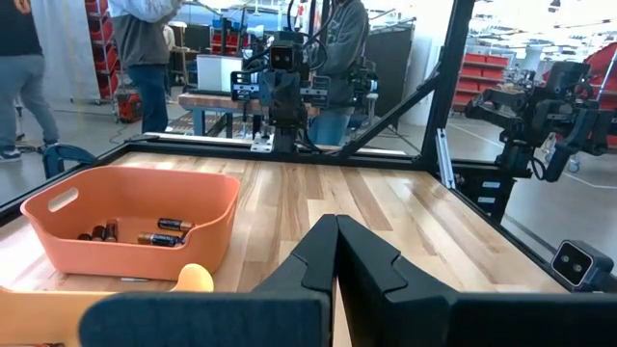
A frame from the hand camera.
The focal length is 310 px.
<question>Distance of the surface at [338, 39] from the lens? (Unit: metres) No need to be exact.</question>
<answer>1.86 m.</answer>
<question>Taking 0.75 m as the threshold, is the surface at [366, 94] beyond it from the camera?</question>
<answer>Yes.</answer>
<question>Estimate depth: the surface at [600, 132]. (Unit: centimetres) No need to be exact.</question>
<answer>65 cm.</answer>
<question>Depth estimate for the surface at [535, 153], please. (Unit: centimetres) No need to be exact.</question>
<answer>82 cm.</answer>
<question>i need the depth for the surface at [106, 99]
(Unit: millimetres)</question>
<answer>4727 mm.</answer>
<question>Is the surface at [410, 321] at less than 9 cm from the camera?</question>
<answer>Yes.</answer>
